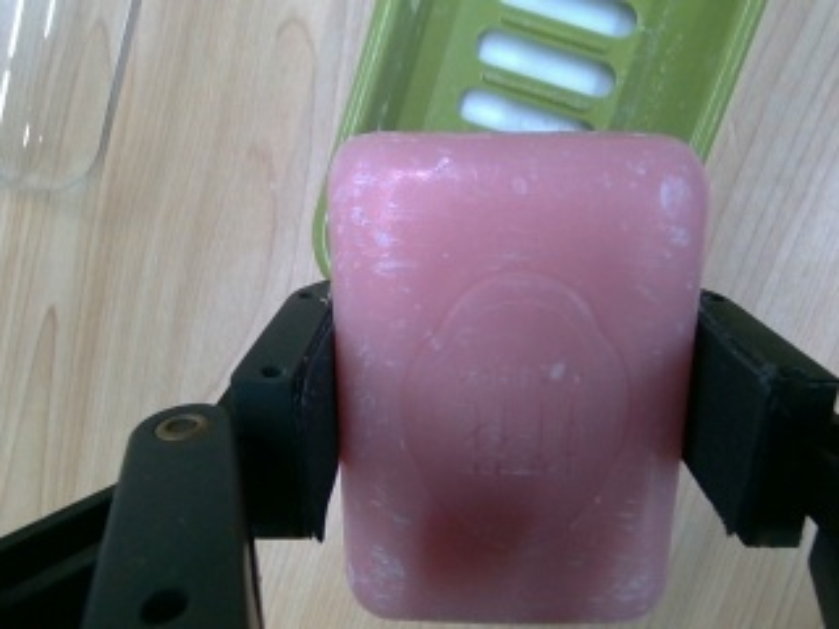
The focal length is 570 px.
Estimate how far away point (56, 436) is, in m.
0.207
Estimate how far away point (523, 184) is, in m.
0.071
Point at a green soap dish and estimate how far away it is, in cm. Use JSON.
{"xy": [570, 79], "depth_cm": 16.9}
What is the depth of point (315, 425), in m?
0.076
